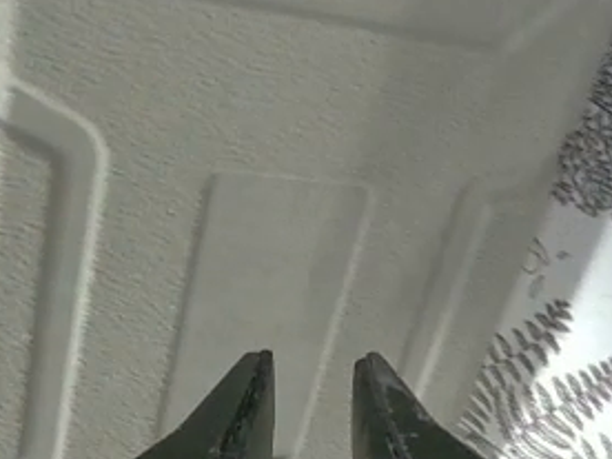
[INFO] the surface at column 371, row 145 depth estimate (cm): 16
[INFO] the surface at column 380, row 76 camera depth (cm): 15
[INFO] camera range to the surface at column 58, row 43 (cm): 12
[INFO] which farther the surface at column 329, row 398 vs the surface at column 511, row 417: surface at column 511, row 417
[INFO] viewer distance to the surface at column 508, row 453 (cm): 24
